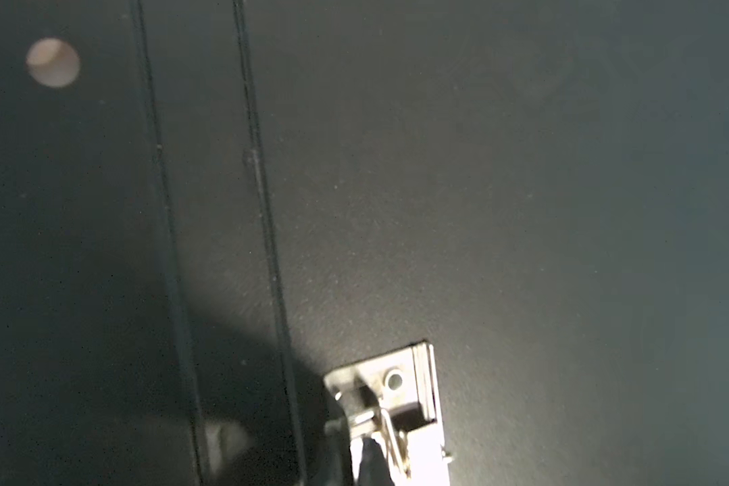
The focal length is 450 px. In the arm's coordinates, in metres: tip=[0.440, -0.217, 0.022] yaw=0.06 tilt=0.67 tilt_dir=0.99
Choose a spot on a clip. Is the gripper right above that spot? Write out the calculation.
Clip: at (408, 380)
Going straight down, the gripper lands at: (331, 447)
Offset right in the image ≈ 0.021 m
Offset up in the image ≈ 0.010 m
Image right, in the arm's axes = (cos(yaw), sin(yaw)) = (cos(0.06), sin(0.06)) = (0.998, 0.060)
Image up, in the arm's axes = (-sin(yaw), cos(yaw)) = (-0.060, 0.998)
Move = offset right · image right + offset up · image up = 0.021 · (0.998, 0.060) + 0.010 · (-0.060, 0.998) = (0.020, 0.011) m
New position = tip + move = (0.440, -0.217) + (0.020, 0.011) = (0.460, -0.206) m
Distance to move = √(0.020² + 0.011²) = 0.023 m
Lined up (within 0.02 m)? 0.023 ≥ 0.02, so no
